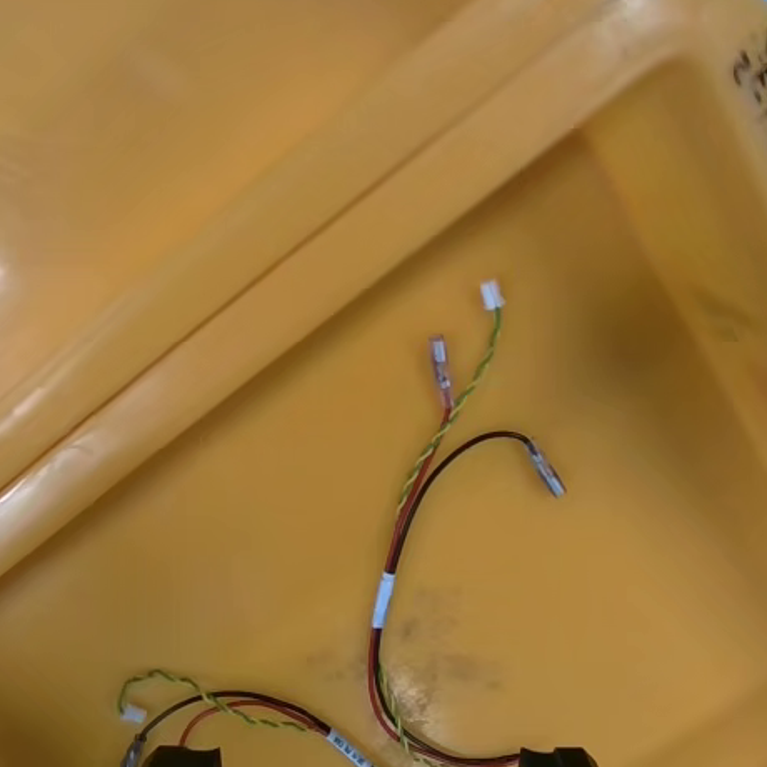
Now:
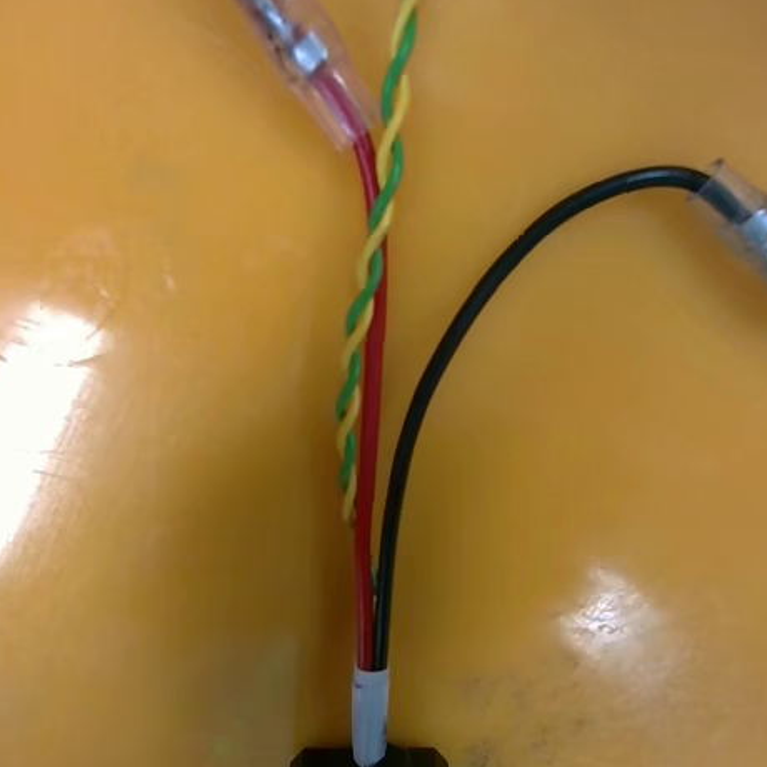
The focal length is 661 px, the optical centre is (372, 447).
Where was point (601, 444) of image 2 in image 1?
[486, 514]
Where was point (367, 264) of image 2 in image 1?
[436, 438]
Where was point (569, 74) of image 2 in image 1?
[506, 407]
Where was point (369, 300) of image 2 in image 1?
[431, 448]
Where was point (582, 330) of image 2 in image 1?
[490, 477]
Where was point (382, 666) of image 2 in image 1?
[392, 572]
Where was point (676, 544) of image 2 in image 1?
[501, 557]
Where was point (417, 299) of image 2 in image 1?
[445, 453]
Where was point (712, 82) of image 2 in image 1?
[542, 421]
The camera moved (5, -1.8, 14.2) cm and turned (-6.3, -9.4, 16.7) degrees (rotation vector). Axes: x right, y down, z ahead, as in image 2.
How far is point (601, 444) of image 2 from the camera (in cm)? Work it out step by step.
In image 1: (486, 514)
Lens distortion: small
Without the rotation = (486, 514) rotated by (6.3, 9.4, -16.7) degrees = (605, 390)
Shift in y = 390 − 444 = -54 px
Pixels from centre = 390 − 447 = -57 px
Depth = (focal length × move down − pixels from centre × move ahead) / shift = (661 × (-1.8) − (-57) × 14.2) / (-54) = (-1189.8 − (-809.4)) / (-54) = -380.4 / (-54) = 7.0 cm
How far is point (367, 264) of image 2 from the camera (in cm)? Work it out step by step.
In image 1: (436, 438)
Lens distortion: small
Without the rotation = (436, 438) rotated by (6.3, 9.4, -16.7) degrees = (532, 329)
Shift in x = 532 − 367 = 165 px
Pixels from centre = 532 − 372 = 160 px
Depth = (focal length × move right − pixels from centre × move ahead) / shift = (661 × 5 − 160 × 14.2) / 165 = (3305 − 2272) / 165 = 1033 / 165 = 6.3 cm
